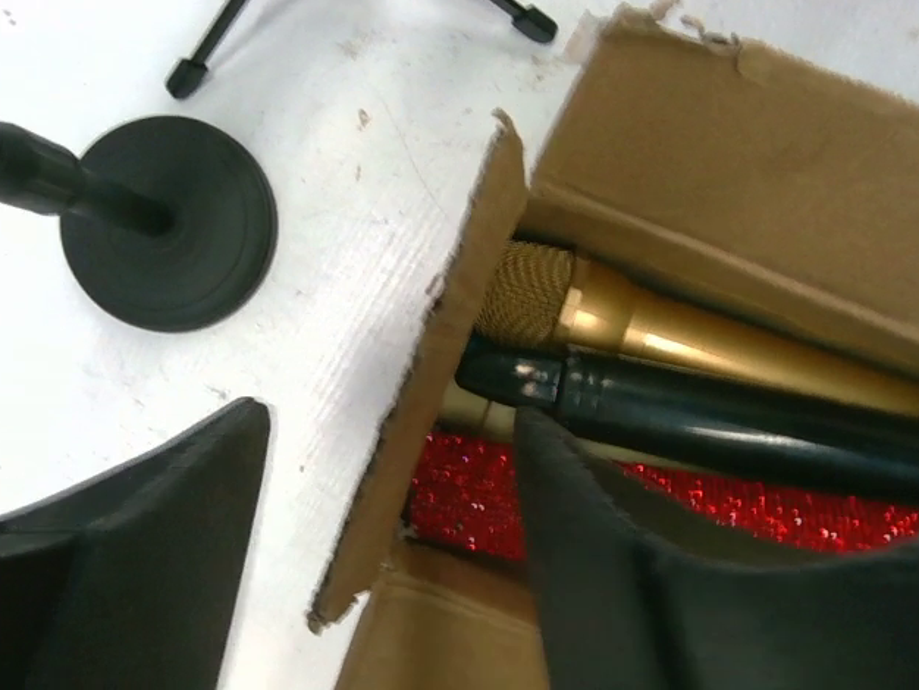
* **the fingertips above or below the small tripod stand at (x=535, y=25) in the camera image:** below
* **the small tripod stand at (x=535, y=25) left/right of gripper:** right
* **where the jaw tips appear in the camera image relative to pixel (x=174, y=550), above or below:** above
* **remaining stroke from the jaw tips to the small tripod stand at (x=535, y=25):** 238 mm
